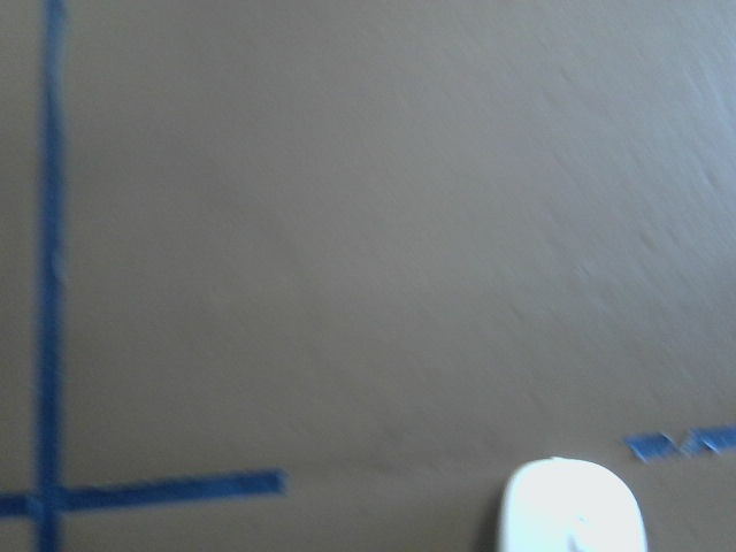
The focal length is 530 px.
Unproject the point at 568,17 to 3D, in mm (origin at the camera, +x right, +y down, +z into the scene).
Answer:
(91, -119, 244)

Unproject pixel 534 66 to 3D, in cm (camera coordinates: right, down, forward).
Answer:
(7.4, -9.6, 24.0)

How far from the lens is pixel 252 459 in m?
0.216

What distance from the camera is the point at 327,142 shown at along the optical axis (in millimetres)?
230

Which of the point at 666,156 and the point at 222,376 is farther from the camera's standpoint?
the point at 666,156

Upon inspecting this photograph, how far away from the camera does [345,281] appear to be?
0.738ft

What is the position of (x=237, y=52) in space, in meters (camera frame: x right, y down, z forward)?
(-0.057, -0.098, 0.231)

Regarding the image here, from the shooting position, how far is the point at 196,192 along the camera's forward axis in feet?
0.735

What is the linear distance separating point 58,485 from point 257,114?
0.558 feet

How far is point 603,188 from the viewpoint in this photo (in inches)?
9.35

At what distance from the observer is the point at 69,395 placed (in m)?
0.213

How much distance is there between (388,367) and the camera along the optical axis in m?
0.223

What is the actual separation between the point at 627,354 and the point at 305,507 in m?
0.150

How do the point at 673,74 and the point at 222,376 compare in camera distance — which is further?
the point at 673,74

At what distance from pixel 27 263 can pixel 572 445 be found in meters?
0.237

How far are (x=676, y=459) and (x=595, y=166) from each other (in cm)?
13.2

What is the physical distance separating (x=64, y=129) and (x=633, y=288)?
252mm

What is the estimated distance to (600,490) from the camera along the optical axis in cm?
20.8

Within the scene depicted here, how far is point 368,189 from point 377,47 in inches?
2.52

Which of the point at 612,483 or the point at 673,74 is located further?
the point at 673,74

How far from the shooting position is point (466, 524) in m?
0.219
